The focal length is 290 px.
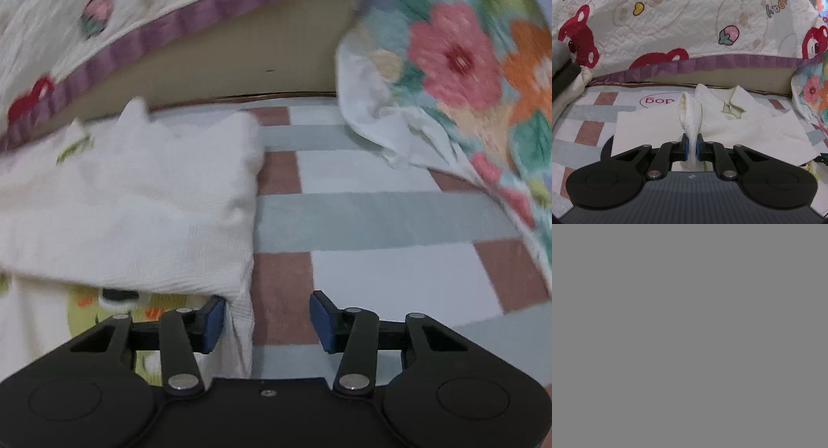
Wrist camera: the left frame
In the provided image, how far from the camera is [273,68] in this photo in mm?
385

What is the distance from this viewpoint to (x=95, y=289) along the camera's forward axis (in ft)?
0.548

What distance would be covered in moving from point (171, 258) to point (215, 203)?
6.0 centimetres

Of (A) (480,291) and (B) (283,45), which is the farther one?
(B) (283,45)

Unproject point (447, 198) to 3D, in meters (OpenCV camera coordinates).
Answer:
(0.156, -0.023, 0.230)

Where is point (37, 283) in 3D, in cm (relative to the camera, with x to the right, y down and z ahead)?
(-19.3, 4.7, 17.1)

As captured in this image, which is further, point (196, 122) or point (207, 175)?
point (196, 122)

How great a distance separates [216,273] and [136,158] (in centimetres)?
18.7

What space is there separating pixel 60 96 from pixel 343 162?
1.626 ft

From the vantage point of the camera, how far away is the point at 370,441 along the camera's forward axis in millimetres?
38

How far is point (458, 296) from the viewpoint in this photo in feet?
0.529

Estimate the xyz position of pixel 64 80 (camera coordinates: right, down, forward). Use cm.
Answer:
(-36.5, -25.4, 35.6)

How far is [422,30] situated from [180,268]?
0.398 meters

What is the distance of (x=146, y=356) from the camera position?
0.124m

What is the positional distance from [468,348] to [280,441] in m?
0.057

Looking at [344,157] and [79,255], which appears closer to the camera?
[79,255]

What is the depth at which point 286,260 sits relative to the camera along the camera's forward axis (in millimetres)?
192

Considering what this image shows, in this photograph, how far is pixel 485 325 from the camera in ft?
0.469

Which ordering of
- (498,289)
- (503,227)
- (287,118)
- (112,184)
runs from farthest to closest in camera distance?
1. (287,118)
2. (112,184)
3. (503,227)
4. (498,289)

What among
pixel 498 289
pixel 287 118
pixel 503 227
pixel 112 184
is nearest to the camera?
pixel 498 289

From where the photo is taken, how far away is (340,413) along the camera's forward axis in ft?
0.153

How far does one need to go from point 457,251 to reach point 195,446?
214 millimetres

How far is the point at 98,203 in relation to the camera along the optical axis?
0.760 ft
